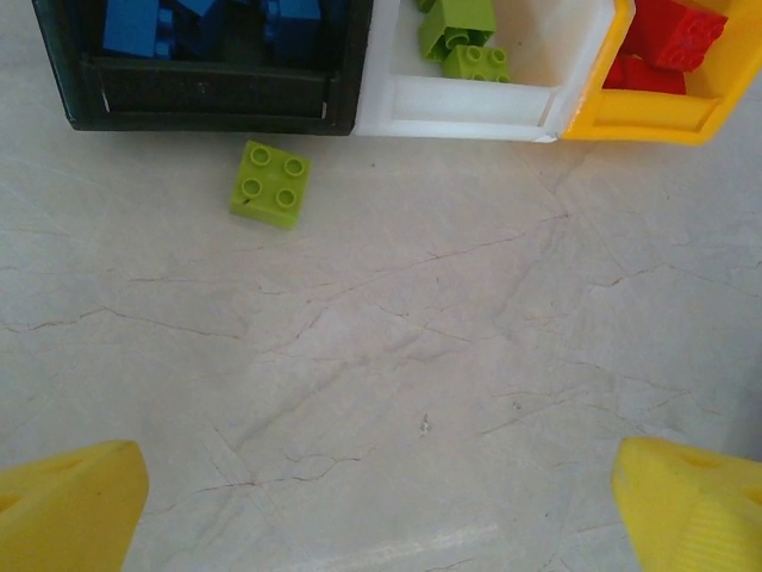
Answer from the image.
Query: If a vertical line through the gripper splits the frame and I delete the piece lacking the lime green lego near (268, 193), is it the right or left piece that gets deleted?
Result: right
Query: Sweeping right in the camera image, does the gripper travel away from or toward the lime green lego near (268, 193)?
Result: away from
